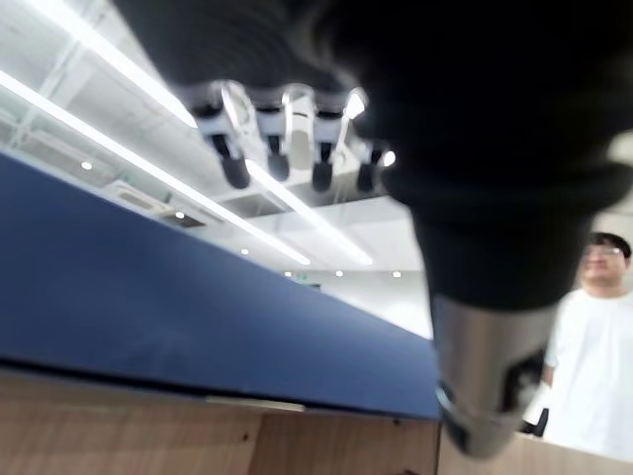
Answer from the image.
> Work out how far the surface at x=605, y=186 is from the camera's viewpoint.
Around 0.053 m.
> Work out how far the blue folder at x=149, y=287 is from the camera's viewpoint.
Around 0.093 m.
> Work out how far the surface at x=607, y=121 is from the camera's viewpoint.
Around 0.048 m.
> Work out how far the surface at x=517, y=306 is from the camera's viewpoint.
Around 0.068 m.
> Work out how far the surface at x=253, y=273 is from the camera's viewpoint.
Around 0.125 m.
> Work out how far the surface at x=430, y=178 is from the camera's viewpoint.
Around 0.056 m.
